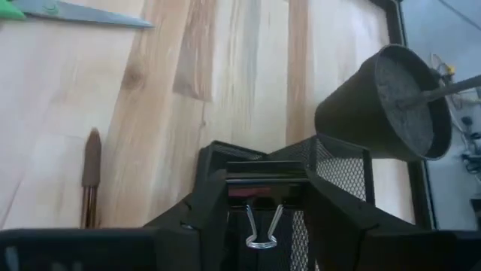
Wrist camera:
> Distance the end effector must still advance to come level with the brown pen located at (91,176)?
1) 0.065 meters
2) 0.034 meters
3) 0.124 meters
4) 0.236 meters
1) 0.065 meters
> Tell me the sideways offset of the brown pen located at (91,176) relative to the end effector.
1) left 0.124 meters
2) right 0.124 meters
1) left 0.124 meters
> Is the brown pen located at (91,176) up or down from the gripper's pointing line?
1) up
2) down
2) down
